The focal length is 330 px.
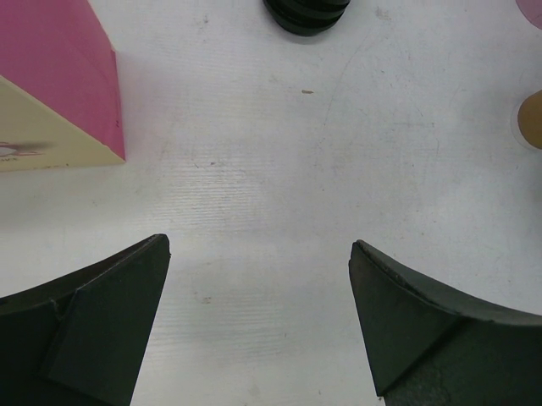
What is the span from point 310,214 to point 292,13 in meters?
0.193

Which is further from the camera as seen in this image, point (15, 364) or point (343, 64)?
point (343, 64)

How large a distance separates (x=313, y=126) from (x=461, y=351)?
0.994 ft

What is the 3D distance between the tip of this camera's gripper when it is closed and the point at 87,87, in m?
0.176

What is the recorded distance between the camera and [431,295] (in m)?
0.084

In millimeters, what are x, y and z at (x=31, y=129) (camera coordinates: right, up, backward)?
(-137, 44, -190)

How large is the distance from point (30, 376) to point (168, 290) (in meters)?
0.249

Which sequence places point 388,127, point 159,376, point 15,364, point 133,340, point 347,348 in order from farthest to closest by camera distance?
point 388,127
point 347,348
point 159,376
point 133,340
point 15,364

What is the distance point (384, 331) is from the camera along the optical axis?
0.102 meters

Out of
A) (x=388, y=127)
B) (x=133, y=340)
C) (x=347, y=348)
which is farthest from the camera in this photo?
(x=388, y=127)

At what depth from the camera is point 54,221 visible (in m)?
0.296

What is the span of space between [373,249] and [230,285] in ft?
0.696

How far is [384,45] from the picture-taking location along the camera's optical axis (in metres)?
0.365

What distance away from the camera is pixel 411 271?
0.330 feet

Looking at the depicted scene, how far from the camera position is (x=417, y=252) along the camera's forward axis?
13.88 inches

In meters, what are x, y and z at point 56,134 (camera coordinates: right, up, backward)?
(-0.133, 0.045, -0.205)

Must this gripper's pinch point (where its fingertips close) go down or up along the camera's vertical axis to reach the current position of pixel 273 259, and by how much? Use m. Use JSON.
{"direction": "down", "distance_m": 0.034}

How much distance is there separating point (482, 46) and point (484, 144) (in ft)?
0.384

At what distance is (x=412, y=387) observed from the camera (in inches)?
3.27

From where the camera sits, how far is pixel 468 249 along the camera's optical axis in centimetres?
36.3

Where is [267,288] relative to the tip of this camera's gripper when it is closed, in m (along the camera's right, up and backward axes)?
(0.003, -0.062, -0.174)

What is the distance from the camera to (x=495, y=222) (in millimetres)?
371

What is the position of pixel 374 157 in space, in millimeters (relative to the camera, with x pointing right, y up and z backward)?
(112, 52, -353)

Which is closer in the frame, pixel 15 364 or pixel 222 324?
pixel 15 364

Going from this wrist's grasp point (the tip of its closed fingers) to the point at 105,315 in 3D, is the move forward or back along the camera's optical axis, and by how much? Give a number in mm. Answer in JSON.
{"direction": "back", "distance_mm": 55}

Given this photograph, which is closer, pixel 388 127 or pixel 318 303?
pixel 318 303

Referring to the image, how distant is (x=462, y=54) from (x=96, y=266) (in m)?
0.438
